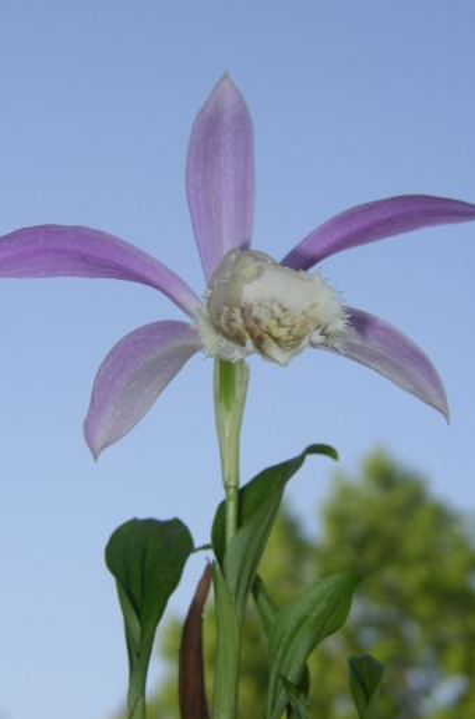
distance the green stem at (229, 480) to the brown sheath at base at (193, 656)	1.4 inches
the spot at (380, 330) distance to camera	10.3 inches
the green stem at (229, 480) z distance from camera	9.6 inches
the purple petal at (221, 175) depth estimate	10.1 inches
the narrow green leaf at (145, 589) depth	10.0 inches
range to the brown sheath at base	9.9 inches
true distance the green leaf at (254, 523) to the narrow green leaf at (145, 589)	1.2 inches
viewer distance to the green leaf at (254, 523)	9.3 inches
